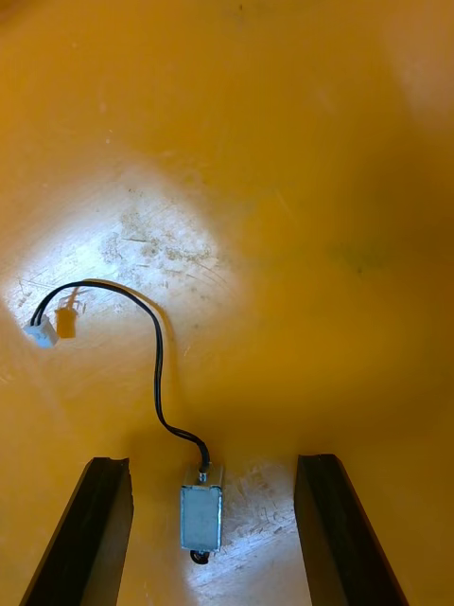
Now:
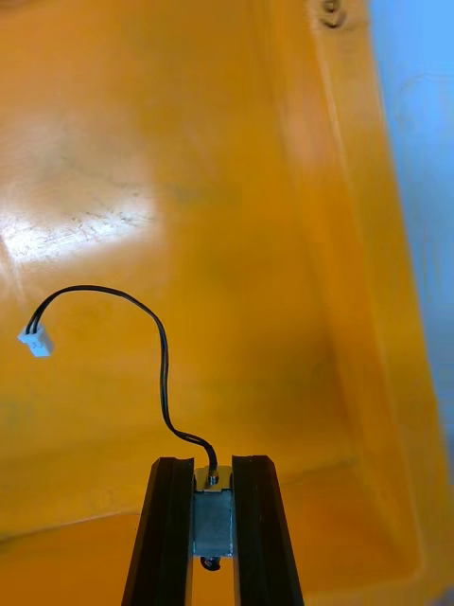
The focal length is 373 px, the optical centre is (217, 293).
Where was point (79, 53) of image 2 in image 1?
[135, 58]
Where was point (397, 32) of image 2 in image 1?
out of view
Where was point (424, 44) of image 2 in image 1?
out of view
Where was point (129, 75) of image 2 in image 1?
[228, 70]
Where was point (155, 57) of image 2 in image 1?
[271, 25]
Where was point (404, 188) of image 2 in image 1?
out of view
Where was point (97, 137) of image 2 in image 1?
[191, 192]
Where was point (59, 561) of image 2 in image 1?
out of view
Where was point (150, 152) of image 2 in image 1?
[292, 195]
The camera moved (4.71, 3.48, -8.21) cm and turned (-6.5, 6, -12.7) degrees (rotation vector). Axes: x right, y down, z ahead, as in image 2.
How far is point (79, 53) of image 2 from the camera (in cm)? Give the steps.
Same point in image 1: (135, 58)
Lens distortion: small
With the camera's turn undone = (135, 58) rotated by (6.5, -6, 12.7) degrees = (150, -31)
Parallax in y = -31 - 53 = -84 px
Pixels from centre = -31 - 293 = -324 px
Depth = (focal length * move down - pixels from centre * move ahead) / parallax = (373 * 3.48 - (-324) * (-8.21)) / (-84) = (1298.04 - 2660.04) / (-84) = -1362 / (-84) = 16.2 cm
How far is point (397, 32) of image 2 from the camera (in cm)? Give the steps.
Same point in image 1: out of view, so can't triangulate
Depth ≈ 16.4 cm
